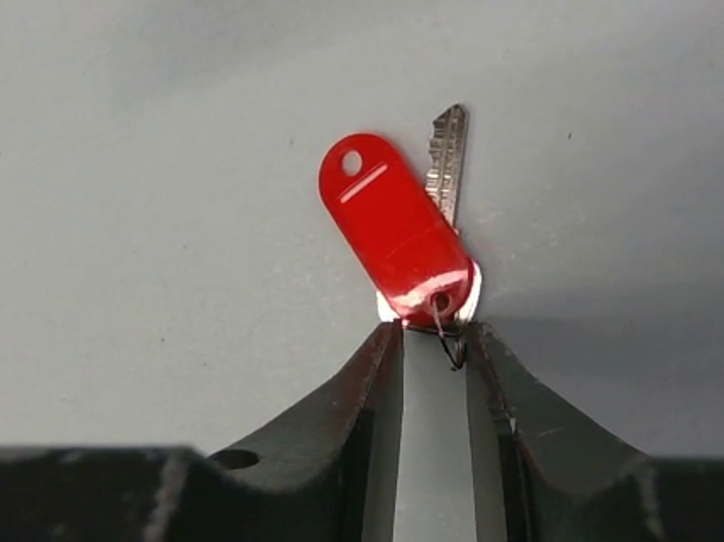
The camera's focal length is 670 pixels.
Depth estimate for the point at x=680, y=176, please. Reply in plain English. The point at x=680, y=176 is at a depth of 13.4 cm.
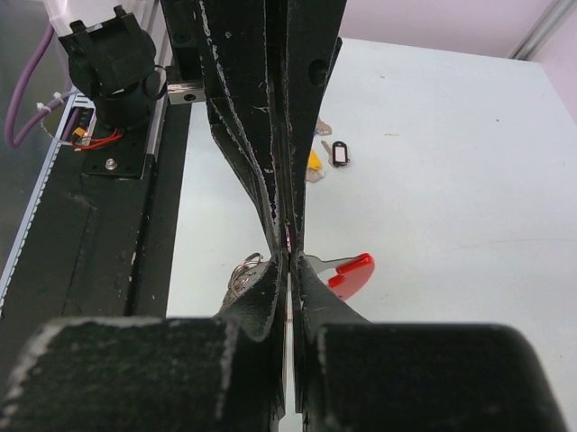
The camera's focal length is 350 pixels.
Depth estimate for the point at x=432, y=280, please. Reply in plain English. The point at x=432, y=280 is at a depth of 44.7 cm.
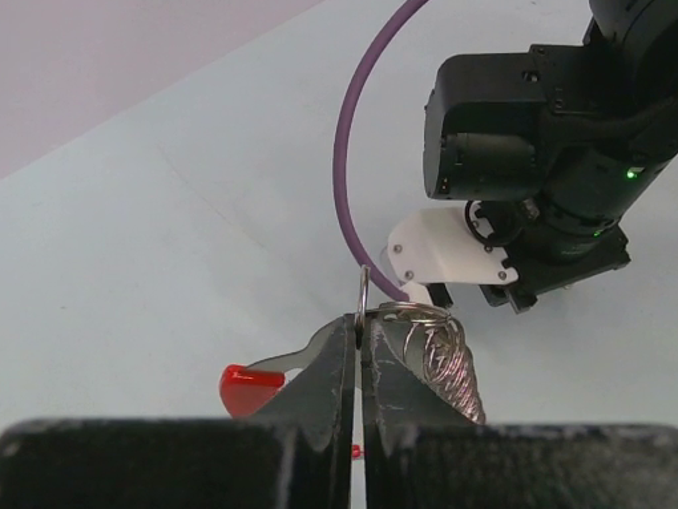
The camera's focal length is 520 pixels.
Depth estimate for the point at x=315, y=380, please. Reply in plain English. The point at x=315, y=380 is at a depth of 9.8 cm.
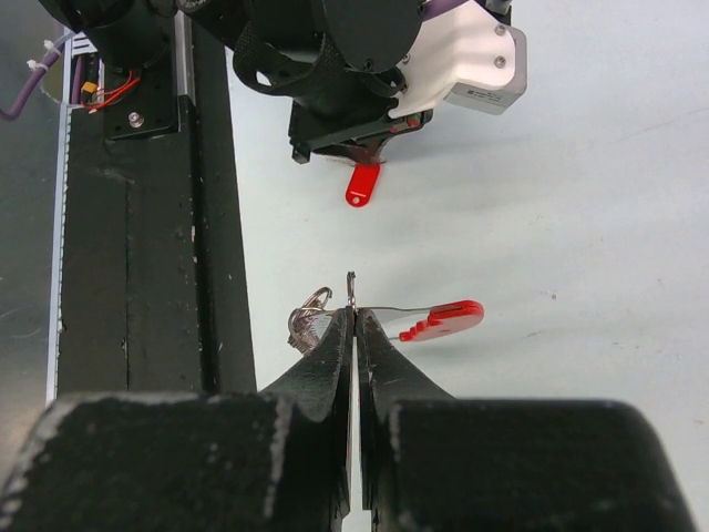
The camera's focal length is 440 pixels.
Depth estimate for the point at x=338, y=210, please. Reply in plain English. The point at x=338, y=210 is at a depth of 38.2 cm.
